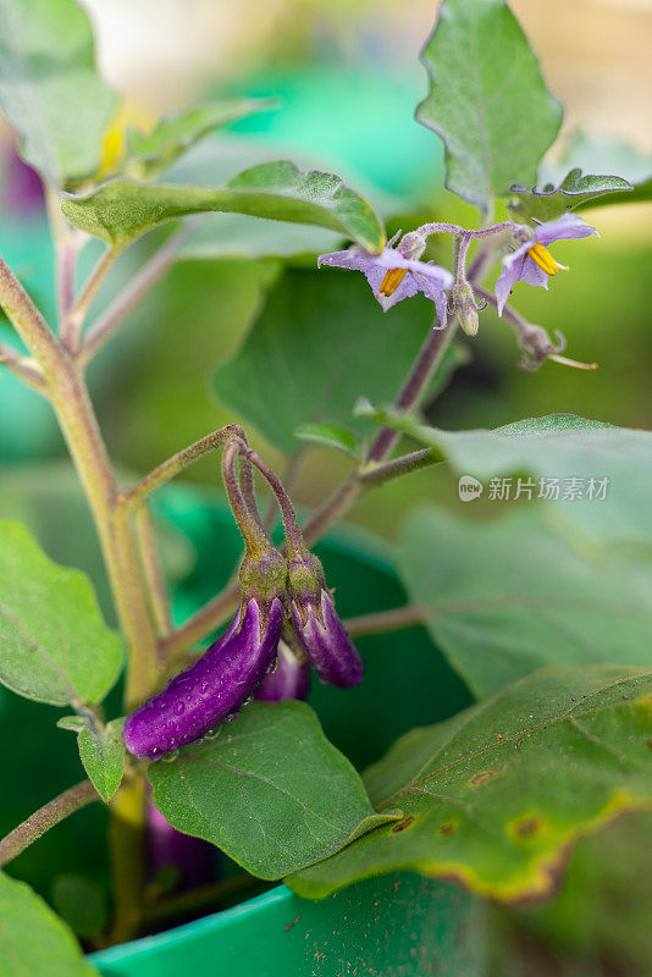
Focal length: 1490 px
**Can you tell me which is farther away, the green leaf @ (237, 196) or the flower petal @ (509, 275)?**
the flower petal

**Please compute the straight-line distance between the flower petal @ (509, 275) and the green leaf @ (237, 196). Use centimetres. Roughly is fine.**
10 cm

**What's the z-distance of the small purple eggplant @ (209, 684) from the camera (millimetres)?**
433 mm

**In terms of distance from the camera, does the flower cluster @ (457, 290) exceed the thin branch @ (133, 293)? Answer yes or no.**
no

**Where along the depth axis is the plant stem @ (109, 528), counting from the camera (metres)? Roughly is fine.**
0.47 m

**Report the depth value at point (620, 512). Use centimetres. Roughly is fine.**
37 cm

